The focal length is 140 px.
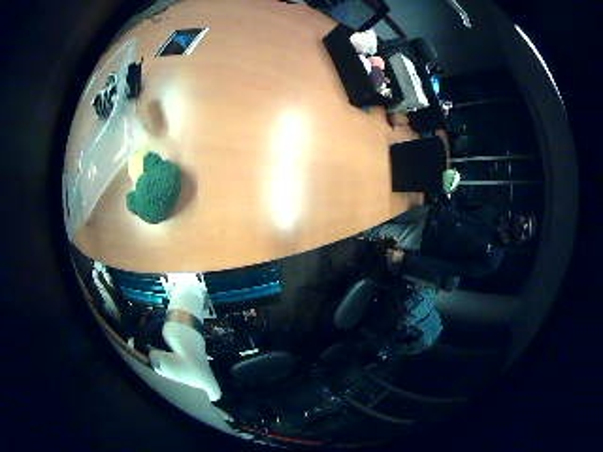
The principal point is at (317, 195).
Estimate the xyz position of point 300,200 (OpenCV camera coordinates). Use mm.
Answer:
(-57, 24, 412)

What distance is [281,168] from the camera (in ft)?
1.234

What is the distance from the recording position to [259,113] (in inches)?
13.07

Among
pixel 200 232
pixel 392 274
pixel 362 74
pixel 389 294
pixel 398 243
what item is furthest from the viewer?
pixel 392 274

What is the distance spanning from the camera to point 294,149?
398mm

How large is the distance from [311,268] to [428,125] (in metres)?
1.649

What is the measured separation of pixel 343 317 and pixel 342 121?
1349 millimetres

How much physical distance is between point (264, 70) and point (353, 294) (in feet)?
4.605

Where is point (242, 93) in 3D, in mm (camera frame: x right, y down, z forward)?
(-209, -268, 299)

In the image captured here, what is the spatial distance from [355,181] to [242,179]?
1.337 ft

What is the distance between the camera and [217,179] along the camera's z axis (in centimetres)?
28.2

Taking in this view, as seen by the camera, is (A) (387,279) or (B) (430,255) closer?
(B) (430,255)

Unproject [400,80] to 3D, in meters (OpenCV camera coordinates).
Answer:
(0.449, -0.627, 0.577)

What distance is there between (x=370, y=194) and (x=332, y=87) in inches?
19.07

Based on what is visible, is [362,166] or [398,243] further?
[398,243]

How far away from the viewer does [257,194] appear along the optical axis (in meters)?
0.339

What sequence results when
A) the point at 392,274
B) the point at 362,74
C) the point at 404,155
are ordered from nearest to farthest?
the point at 362,74 < the point at 404,155 < the point at 392,274

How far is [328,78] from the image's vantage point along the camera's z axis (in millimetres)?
473

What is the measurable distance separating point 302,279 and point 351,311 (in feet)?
1.849

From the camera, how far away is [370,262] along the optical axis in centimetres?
174.0

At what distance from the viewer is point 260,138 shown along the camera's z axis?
1.114 ft

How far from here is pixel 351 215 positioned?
0.543 meters
